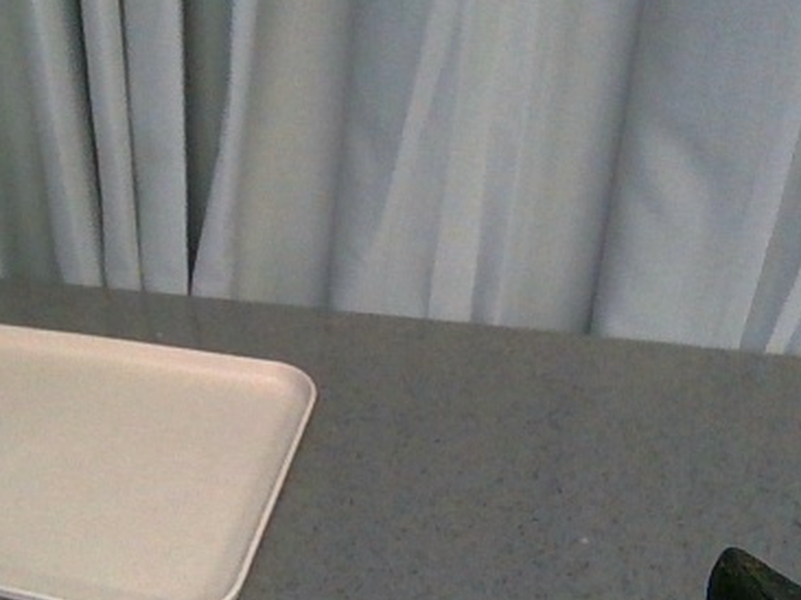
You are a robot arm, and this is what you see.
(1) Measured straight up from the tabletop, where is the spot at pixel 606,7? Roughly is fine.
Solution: 219 millimeters
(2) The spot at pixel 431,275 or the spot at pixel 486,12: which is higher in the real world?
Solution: The spot at pixel 486,12
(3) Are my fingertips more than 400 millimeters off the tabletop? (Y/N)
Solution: N
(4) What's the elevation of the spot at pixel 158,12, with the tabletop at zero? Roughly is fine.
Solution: 211 millimeters
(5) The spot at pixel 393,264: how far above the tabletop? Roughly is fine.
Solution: 51 millimeters
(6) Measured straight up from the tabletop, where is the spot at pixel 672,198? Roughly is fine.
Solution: 114 millimeters
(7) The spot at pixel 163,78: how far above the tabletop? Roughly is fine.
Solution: 169 millimeters
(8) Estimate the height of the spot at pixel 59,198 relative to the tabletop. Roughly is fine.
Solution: 75 millimeters
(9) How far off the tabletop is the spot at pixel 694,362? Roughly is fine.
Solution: 0 millimeters
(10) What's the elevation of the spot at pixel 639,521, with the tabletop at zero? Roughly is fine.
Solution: 0 millimeters
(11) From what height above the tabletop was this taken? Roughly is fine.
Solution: 307 millimeters
